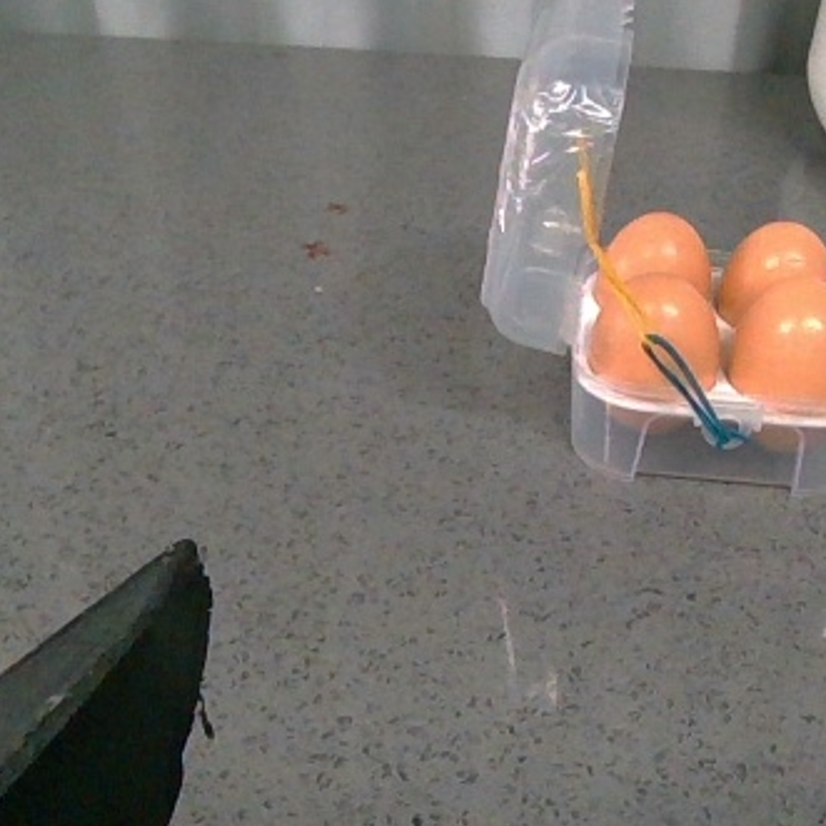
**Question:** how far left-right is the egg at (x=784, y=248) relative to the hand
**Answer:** Maybe 82 mm right.

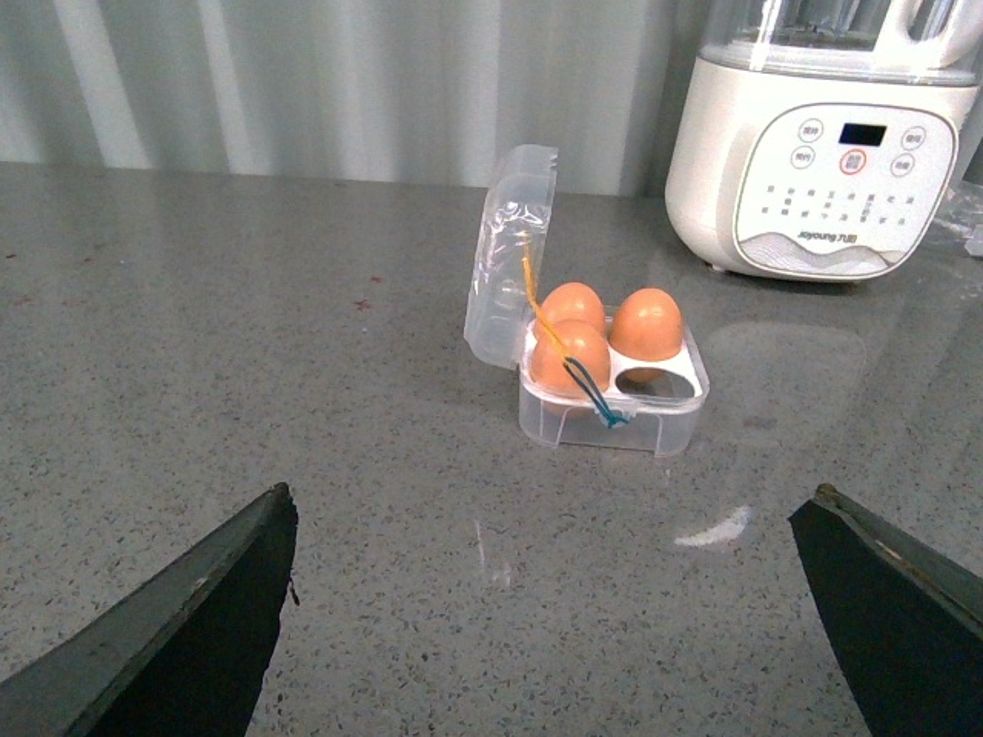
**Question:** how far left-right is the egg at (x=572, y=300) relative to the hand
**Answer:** Maybe 37 mm right.

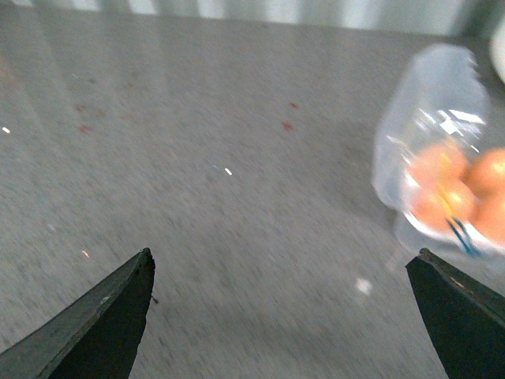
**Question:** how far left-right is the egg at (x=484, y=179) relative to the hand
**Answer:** Maybe 181 mm right.

